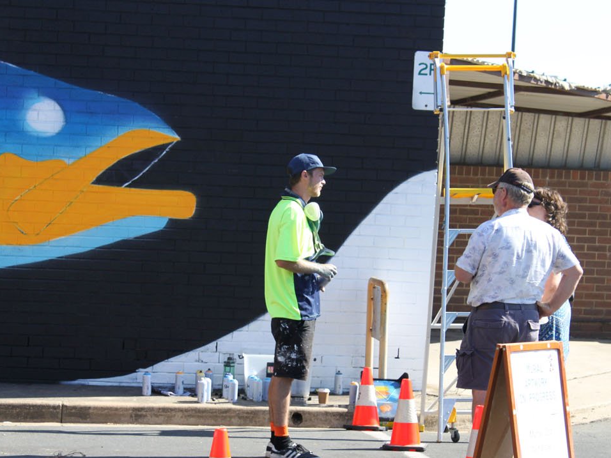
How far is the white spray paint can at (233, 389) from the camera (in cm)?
1815.6
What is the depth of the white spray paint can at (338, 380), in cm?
1934.4
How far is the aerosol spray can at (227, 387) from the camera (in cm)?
1821.9
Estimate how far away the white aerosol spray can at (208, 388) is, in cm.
1793.7
